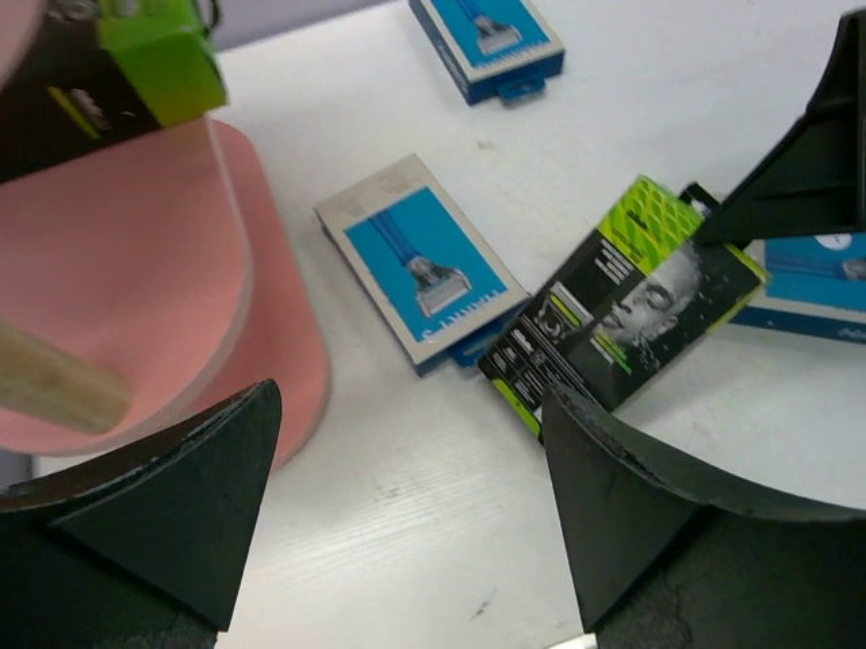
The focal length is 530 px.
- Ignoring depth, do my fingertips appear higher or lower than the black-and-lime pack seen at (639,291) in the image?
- lower
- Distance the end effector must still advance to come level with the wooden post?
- 3.4 centimeters
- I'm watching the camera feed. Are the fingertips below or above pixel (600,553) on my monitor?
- above
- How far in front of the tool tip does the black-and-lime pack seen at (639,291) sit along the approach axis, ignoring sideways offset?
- 15.3 centimeters
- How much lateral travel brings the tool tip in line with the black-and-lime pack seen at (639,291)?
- right by 13.5 centimeters
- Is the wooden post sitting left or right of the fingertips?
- left
